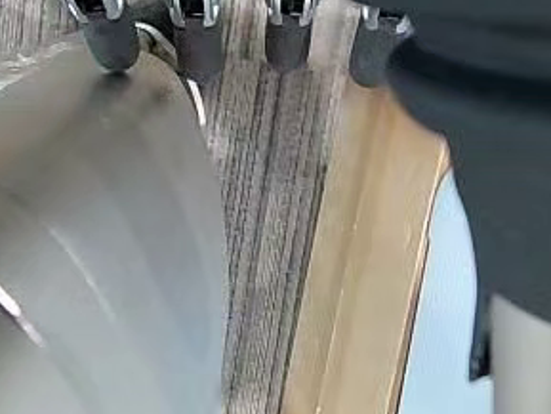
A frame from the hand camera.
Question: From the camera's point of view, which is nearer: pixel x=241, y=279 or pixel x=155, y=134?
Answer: Pixel x=155, y=134, by the look of it.

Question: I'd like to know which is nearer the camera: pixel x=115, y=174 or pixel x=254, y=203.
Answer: Closer: pixel x=115, y=174

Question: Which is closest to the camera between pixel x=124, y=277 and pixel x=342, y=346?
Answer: Pixel x=124, y=277 is nearer the lens.

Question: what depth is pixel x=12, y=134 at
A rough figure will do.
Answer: Depth: 4 in.

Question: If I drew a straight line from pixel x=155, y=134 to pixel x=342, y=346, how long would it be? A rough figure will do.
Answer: The distance is about 17 in.

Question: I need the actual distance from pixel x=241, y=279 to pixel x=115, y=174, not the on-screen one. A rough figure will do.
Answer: approx 20 in

